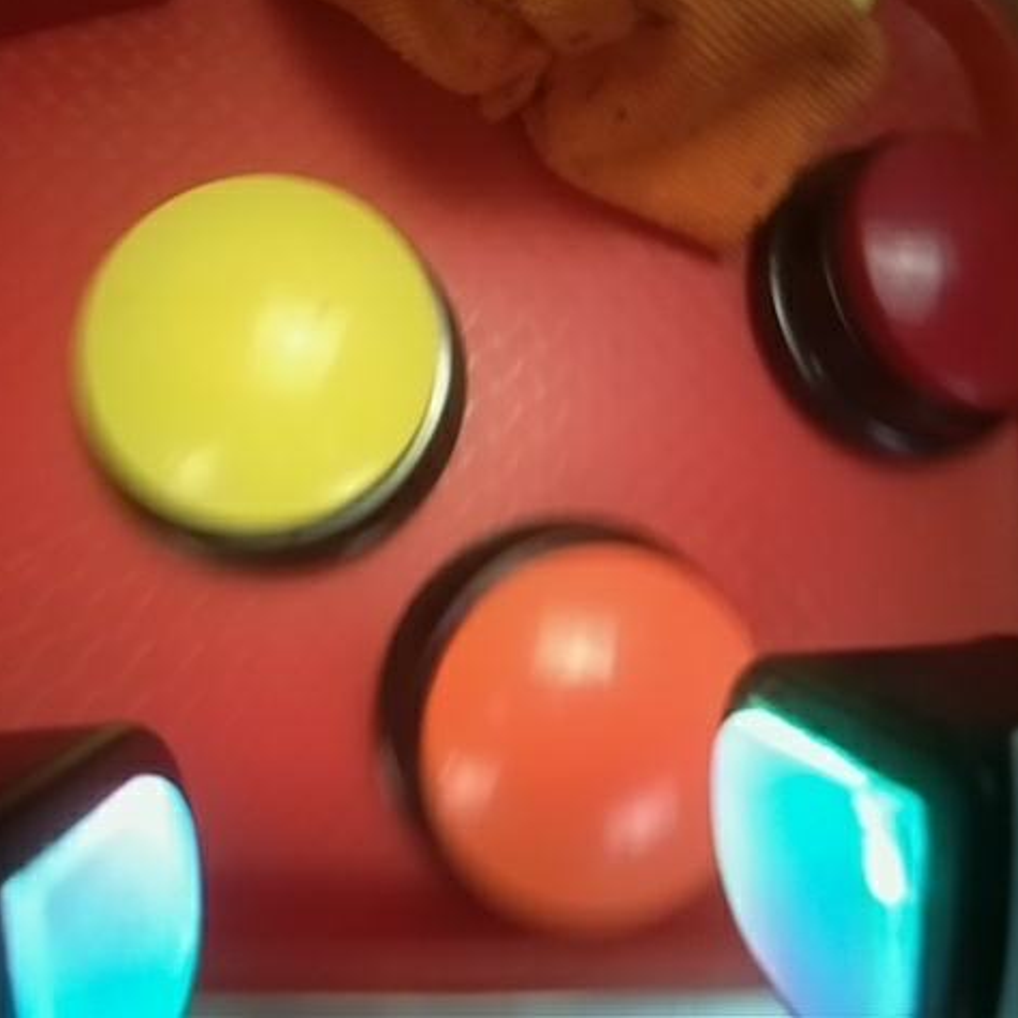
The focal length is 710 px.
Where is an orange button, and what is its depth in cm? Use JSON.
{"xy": [570, 739], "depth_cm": 13.4}
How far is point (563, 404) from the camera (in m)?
0.17
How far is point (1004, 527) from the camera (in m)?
0.18
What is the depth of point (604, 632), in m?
0.14
